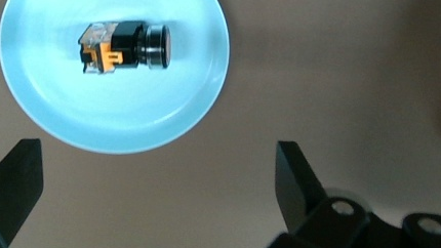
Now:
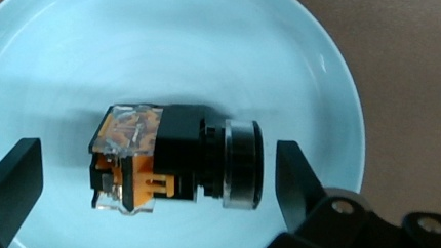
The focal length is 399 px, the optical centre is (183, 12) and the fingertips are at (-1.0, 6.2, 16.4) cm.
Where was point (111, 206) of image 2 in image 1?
[93, 71]
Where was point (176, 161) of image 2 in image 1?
[121, 45]
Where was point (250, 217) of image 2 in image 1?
[164, 73]
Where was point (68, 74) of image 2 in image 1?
[67, 6]
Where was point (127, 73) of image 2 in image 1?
[98, 5]
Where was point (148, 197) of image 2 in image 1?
[110, 64]
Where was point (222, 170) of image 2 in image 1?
[145, 49]
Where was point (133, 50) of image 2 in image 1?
out of view
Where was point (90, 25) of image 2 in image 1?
out of view
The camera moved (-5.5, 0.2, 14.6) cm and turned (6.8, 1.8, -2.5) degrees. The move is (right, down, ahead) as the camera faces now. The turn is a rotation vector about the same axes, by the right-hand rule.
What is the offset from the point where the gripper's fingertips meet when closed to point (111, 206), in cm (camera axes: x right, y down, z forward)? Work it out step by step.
Same point in image 1: (93, 71)
Lens distortion: small
Corrected for the turn = (93, 71) rotated by (-6.8, -1.8, 2.5) degrees = (74, 117)
Shift in y = 117 - 206 = -89 px
Pixels from centre = 117 - 12 = 105 px
Depth = (focal length * move down - pixels from centre * move ahead) / shift = (399 * 0.2 - 105 * 14.6) / (-89) = (79.8 - 1533) / (-89) = -1453.2 / (-89) = 16.3 cm
Right of the camera = (x - centre x) * depth / focal length = (111 - 183) * 16.3 / 399 = -2.9 cm
Down from the camera = (y - centre y) * depth / focal length = (206 - 12) * 16.3 / 399 = 7.9 cm
Offset = (right, down, depth) - fingertips = (-2.9, 7.9, 16.3) - (-1.0, 6.2, 16.4) = (-1.9, 1.7, -0.1) cm
If I closed now, would that point be between the fingertips? maybe
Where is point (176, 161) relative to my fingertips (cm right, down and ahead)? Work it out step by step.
Same point in image 1: (121, 45)
Lens distortion: small
Corrected for the turn = (121, 45) rotated by (-6.8, -1.8, 2.5) degrees = (104, 91)
Shift in x = 104 - 176 = -72 px
Pixels from centre = 104 - 183 = -79 px
Depth = (focal length * move right - pixels from centre * move ahead) / shift = (399 * (-5.5) - (-79) * 14.6) / (-72) = (-2194.5 - (-1153.4)) / (-72) = -1041.1 / (-72) = 14.5 cm
Right of the camera = (x - centre x) * depth / focal length = (176 - 183) * 14.5 / 399 = -0.3 cm
Down from the camera = (y - centre y) * depth / focal length = (161 - 12) * 14.5 / 399 = 5.4 cm
Offset = (right, down, depth) - fingertips = (-0.3, 5.4, 14.5) - (-1.0, 6.2, 16.4) = (0.7, -0.8, -1.9) cm
If I closed now, would that point be between the fingertips? yes
